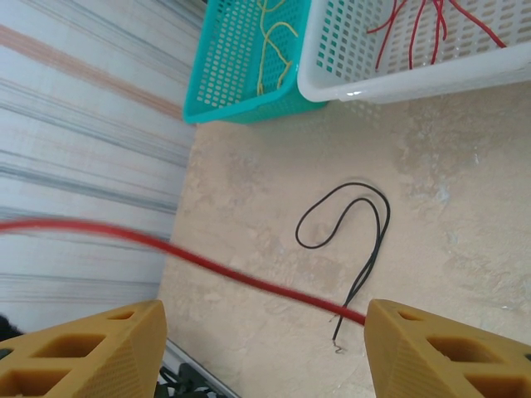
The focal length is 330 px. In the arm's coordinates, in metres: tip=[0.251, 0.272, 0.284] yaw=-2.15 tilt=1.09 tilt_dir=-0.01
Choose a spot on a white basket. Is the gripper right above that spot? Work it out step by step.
White basket: at (340, 53)
Where the gripper would land: (504, 321)
Error right in the image: about -0.079 m
Error up in the image: about 0.289 m
Image right, in the arm's axes = (cos(yaw), sin(yaw)) = (cos(-2.15), sin(-2.15)) = (-0.547, -0.837)
Image up, in the arm's axes = (-sin(yaw), cos(yaw)) = (0.837, -0.547)
Move = error right * image right + error up * image up = -0.079 * (-0.547, -0.837) + 0.289 * (0.837, -0.547) = (0.285, -0.092) m
Goal = tip + move = (0.251, 0.272) + (0.285, -0.092) = (0.536, 0.180) m
Length of the move = sqrt(0.285^2 + (-0.092)^2) = 0.299 m
Lined up (within 0.02 m)? 0.299 >= 0.02, so no
